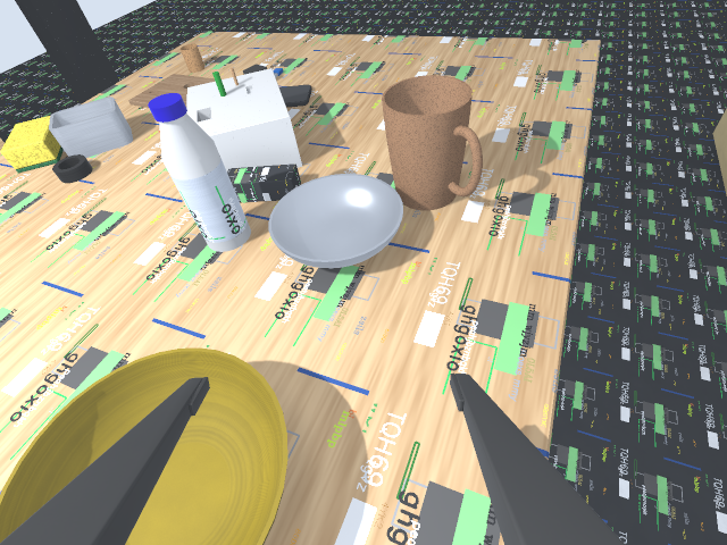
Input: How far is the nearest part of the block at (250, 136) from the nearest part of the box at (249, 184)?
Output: 0.8 cm
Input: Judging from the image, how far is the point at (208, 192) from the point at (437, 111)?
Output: 26.9 cm
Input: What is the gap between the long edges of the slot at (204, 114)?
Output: 1.9 cm
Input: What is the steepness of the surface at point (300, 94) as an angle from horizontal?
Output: 1 deg
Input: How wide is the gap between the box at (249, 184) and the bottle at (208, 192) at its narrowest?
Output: 3.7 cm
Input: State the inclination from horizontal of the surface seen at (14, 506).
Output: 72 deg
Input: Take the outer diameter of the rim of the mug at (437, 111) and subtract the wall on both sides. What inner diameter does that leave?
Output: 8.6 cm
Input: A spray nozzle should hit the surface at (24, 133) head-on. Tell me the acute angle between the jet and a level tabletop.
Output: 90 deg
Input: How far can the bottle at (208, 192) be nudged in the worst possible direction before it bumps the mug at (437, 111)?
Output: 17.4 cm
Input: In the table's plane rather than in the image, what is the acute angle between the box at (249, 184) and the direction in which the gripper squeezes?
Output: 4 deg
